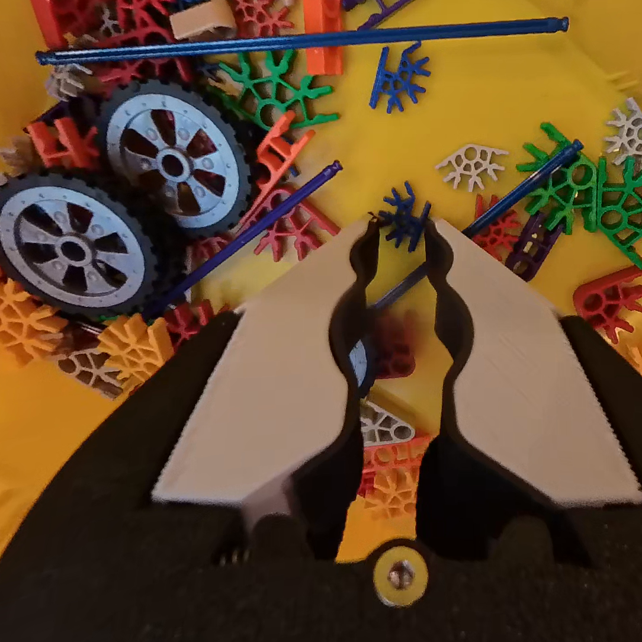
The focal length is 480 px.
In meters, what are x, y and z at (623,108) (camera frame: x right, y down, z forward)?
(0.092, -0.064, 0.124)

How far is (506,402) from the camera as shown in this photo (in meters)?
0.07

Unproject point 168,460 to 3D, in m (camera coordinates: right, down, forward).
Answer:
(-0.020, 0.019, 0.076)

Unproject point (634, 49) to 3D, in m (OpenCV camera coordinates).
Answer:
(0.078, -0.067, 0.100)

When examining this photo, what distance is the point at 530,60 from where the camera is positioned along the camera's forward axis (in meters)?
0.12

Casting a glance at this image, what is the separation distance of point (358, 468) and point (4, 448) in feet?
0.42

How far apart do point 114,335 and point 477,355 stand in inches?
4.97

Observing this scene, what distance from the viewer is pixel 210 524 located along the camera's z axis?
0.220ft

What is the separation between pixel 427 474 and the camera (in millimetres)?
188

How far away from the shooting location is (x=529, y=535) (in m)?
0.06

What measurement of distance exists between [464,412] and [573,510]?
0.02m

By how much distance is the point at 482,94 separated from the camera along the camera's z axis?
0.13 m

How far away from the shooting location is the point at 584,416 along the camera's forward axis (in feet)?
0.23

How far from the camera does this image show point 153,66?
0.455ft

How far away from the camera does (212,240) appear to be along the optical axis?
0.536ft
